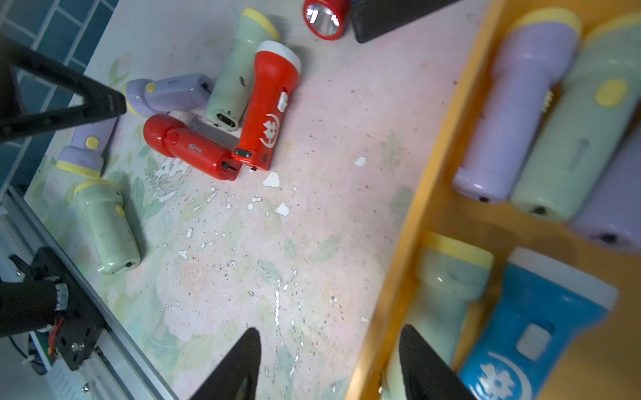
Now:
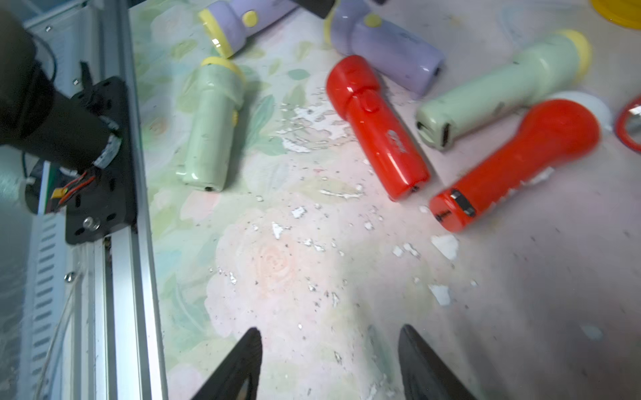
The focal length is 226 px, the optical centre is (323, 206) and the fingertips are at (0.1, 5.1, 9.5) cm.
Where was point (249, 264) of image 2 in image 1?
[180, 287]
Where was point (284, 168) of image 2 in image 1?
[168, 214]
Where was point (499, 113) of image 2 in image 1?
[247, 83]
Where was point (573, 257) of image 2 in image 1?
[334, 128]
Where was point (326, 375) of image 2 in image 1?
[250, 308]
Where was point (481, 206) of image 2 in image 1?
[256, 145]
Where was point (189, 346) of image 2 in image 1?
[175, 362]
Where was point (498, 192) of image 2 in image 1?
[260, 131]
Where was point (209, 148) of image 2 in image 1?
[109, 241]
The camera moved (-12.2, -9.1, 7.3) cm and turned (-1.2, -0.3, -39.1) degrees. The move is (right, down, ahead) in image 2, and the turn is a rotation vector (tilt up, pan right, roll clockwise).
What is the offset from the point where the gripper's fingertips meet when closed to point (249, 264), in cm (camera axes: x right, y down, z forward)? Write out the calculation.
Same point in image 1: (180, 287)
Lens distortion: small
Corrected for the turn = (180, 287) rotated by (1.2, 0.3, 39.1) degrees = (165, 175)
Disparity in y = 175 - 264 = -89 px
Pixels from centre = 175 - 206 = -31 px
Depth = (focal length * move down - pixels from centre * move ahead) / disparity = (226 * (-9.1) - (-31) * 7.3) / (-89) = (-2056.6 - (-226.3)) / (-89) = -1830.3 / (-89) = 20.6 cm
Right of the camera ≈ -6.8 cm
Down from the camera ≈ 4.9 cm
Offset = (right, down, depth) - fingertips = (-6.8, 4.9, 20.6) - (0.1, 5.1, 9.5) = (-6.9, -0.2, 11.1) cm
Would closing now pinch that exact spot? no
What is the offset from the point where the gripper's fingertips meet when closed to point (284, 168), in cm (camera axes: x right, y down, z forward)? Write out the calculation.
Same point in image 1: (168, 214)
Lens distortion: small
Corrected for the turn = (168, 214) rotated by (1.2, 0.3, 39.1) degrees = (200, 110)
Disparity in x = 200 - 284 = -84 px
Pixels from centre = 200 - 323 = -123 px
Depth = (focal length * move right - pixels from centre * move ahead) / disparity = (226 * (-12.2) - (-123) * 7.3) / (-84) = (-2757.2 - (-897.9)) / (-84) = -1859.3 / (-84) = 22.1 cm
Right of the camera = (x - centre x) * depth / focal length = (284 - 323) * 22.1 / 226 = -3.8 cm
Down from the camera = (y - centre y) * depth / focal length = (168 - 206) * 22.1 / 226 = -3.7 cm
Offset = (right, down, depth) - fingertips = (-3.8, -3.7, 22.1) - (0.1, 5.1, 9.5) = (-3.9, -8.8, 12.6) cm
Would closing now pinch that exact spot? no
